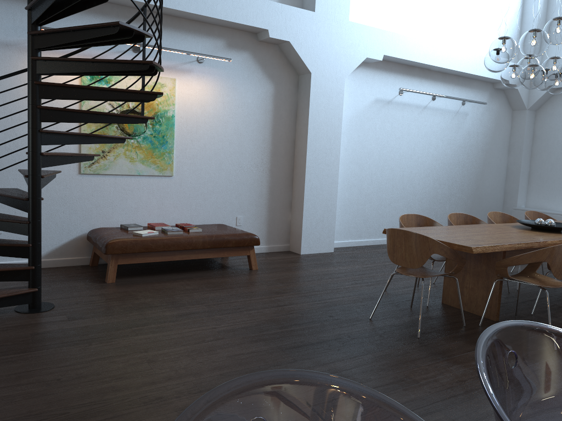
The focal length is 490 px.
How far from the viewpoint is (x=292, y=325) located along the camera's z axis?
399 centimetres

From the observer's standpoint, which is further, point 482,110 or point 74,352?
point 482,110

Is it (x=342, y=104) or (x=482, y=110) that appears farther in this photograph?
(x=482, y=110)

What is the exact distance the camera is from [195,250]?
547cm

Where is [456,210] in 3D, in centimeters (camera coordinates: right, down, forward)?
(330, -1, 917)

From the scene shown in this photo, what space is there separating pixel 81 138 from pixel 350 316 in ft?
9.36

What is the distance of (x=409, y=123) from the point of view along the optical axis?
822cm

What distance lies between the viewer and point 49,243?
5.44 m

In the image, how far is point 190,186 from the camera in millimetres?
6260

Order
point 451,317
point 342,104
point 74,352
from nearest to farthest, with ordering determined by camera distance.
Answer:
point 74,352 → point 451,317 → point 342,104

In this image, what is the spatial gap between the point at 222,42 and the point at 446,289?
4.05m

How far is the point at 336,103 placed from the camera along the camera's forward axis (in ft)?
22.9

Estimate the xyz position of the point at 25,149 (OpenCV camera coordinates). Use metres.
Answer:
(-2.73, -0.65, 5.20)

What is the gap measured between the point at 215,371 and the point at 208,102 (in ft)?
13.2

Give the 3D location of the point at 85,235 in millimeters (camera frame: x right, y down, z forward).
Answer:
(-2267, 289, 5640)

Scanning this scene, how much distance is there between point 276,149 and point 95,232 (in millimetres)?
2722

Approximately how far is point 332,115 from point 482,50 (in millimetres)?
3965

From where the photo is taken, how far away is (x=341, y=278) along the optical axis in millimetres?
5663

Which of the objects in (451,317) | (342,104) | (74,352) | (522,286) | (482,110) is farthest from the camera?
(482,110)

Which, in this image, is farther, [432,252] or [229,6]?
[229,6]

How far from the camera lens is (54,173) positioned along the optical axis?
14.7ft

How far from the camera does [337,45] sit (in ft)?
22.5

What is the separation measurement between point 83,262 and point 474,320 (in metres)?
4.24
